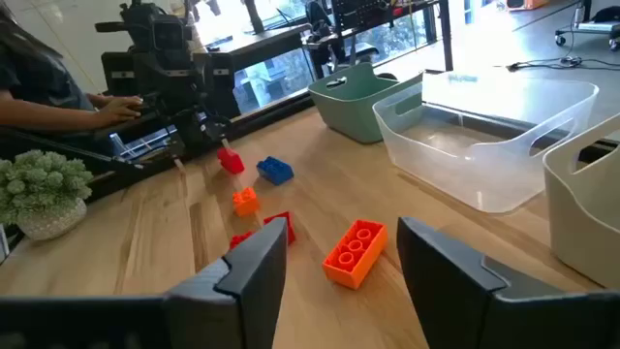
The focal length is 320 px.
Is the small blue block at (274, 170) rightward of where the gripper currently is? no
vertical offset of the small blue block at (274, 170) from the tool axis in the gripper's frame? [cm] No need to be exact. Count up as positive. -10
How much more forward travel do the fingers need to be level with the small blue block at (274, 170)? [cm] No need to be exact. 36
